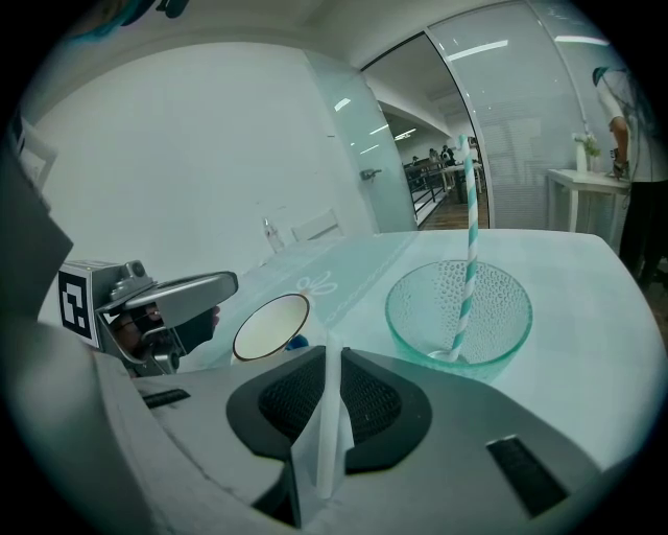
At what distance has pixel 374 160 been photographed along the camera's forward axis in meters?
1.212

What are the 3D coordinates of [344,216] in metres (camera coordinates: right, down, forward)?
(0.079, -0.384, 1.176)

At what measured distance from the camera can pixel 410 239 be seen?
364 millimetres

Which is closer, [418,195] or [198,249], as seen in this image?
[198,249]

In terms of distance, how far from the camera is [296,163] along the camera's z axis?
899 mm

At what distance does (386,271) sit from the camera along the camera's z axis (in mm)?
290

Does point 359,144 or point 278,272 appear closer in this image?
point 278,272

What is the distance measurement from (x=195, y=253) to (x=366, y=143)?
1.483 metres

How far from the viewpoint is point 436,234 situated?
1.094ft

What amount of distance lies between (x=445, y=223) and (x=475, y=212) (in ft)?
8.985

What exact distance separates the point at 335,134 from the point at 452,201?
3260mm

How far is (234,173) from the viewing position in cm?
68.5

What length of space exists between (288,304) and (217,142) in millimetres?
1016

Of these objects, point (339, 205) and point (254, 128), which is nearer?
point (254, 128)

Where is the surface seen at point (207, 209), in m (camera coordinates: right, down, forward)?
(-0.632, -0.284, 0.630)

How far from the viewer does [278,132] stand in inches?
30.97

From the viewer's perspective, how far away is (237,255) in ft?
2.450

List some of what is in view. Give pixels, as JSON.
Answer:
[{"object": "white cup", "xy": [270, 326]}]
